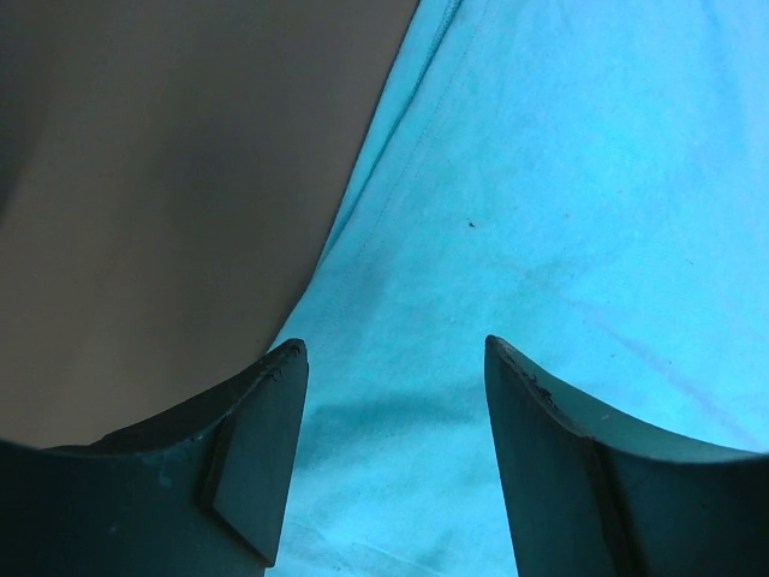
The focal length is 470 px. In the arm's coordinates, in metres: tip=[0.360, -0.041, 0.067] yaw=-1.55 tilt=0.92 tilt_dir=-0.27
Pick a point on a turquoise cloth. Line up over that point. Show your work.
Turquoise cloth: at (556, 195)
Spot straight below the gripper: (358, 336)
Offset right in the image ≈ 0.096 m
Offset up in the image ≈ 0.062 m
Image right, in the arm's axes = (cos(yaw), sin(yaw)) = (cos(-1.55), sin(-1.55)) = (0.021, -1.000)
Image up, in the arm's axes = (-sin(yaw), cos(yaw)) = (1.000, 0.021)
Move = offset right × image right + offset up × image up = 0.096 × (0.021, -1.000) + 0.062 × (1.000, 0.021) = (0.064, -0.095) m
New position = tip + move = (0.360, -0.041) + (0.064, -0.095) = (0.424, -0.136) m
Distance to move = √(0.064² + (-0.095)²) = 0.115 m
Lined up to begin with (within 0.02 m)? 0.115 ≥ 0.02, so no
